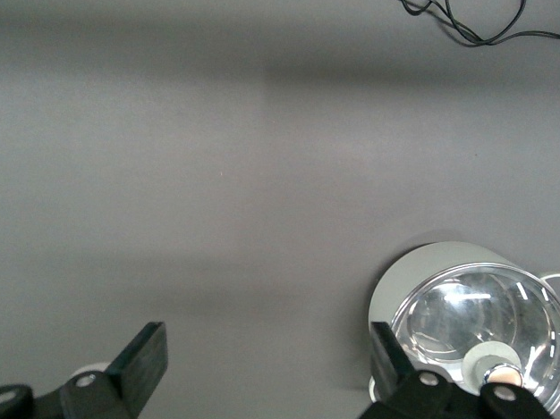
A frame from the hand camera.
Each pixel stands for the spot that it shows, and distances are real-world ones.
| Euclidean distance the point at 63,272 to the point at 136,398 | 23.1 inches |
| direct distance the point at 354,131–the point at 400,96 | 3.5 inches |
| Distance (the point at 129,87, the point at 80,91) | 3.2 inches |
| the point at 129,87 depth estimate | 22.3 inches |
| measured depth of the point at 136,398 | 4.8 inches |
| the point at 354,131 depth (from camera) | 21.7 inches |
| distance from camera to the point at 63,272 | 23.9 inches |
